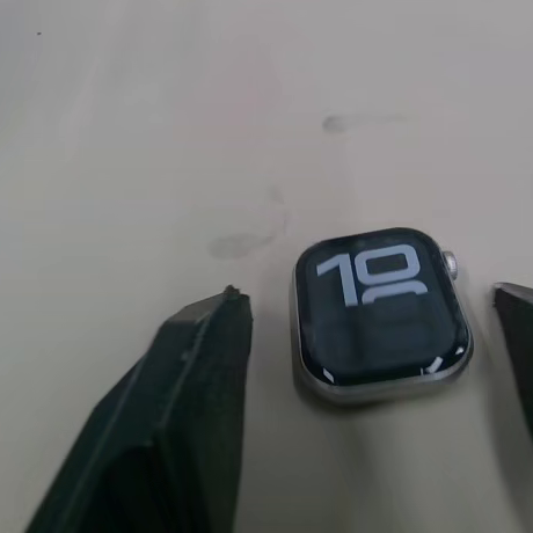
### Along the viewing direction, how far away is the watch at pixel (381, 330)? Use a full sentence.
The estimated depth of the watch at pixel (381, 330) from the camera is 0.087 m.

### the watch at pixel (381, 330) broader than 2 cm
Yes

